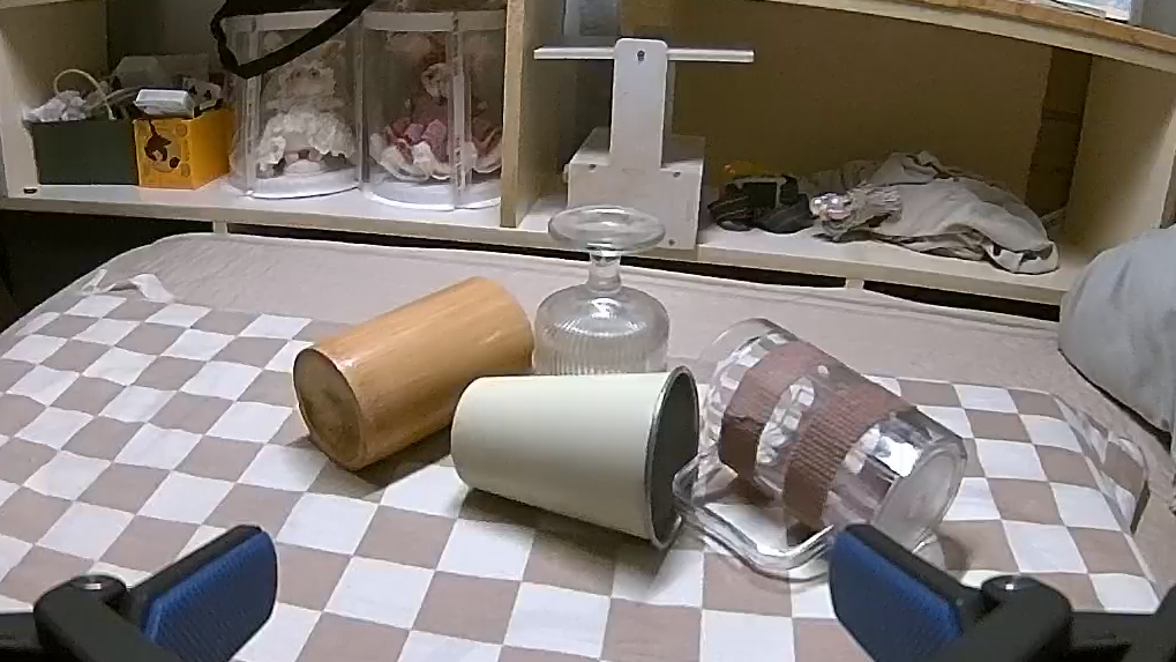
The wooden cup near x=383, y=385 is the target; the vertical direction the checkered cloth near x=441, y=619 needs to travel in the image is up.
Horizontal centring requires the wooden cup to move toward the right.
